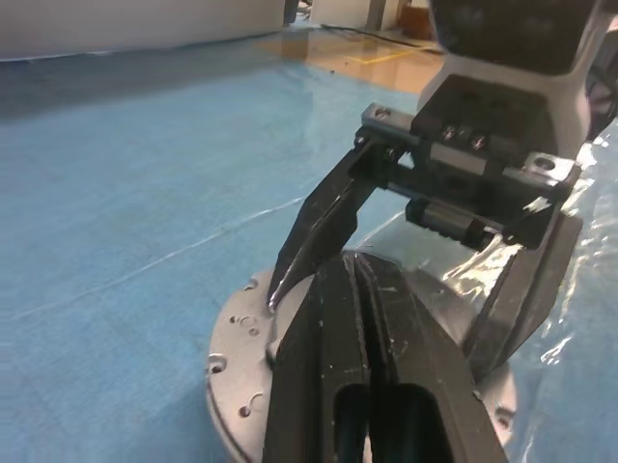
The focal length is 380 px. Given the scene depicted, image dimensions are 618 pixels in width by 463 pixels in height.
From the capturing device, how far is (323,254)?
142mm

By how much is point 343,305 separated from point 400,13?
3.407 feet

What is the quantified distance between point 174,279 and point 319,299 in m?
0.134

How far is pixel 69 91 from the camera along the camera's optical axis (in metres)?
0.399

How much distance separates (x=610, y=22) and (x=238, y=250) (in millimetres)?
178

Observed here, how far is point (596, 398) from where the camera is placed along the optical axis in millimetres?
156

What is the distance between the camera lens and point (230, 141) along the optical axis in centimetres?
32.8

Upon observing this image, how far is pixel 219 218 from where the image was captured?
0.233m

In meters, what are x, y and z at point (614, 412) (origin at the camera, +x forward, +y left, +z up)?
(0.151, -0.123, -0.072)

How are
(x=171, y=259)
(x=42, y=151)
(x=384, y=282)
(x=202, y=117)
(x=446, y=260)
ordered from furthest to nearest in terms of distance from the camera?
(x=202, y=117) > (x=42, y=151) > (x=446, y=260) > (x=171, y=259) > (x=384, y=282)

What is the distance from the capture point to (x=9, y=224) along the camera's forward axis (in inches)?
8.19

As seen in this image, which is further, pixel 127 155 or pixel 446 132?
pixel 127 155

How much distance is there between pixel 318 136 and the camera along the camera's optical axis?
358 mm

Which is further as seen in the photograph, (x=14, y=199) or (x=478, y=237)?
(x=14, y=199)

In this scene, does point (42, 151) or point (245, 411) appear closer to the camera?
point (245, 411)

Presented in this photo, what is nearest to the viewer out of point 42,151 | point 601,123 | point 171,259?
point 601,123

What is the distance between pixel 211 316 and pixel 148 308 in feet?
0.097

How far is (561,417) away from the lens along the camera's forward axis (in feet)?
0.486

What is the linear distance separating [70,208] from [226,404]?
0.607 ft

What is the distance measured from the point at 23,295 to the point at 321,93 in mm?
399

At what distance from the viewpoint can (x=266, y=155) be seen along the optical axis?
312mm

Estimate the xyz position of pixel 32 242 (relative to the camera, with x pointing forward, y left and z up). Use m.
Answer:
(0.198, 0.149, -0.004)

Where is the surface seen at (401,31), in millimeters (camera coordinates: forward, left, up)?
(929, -224, 512)
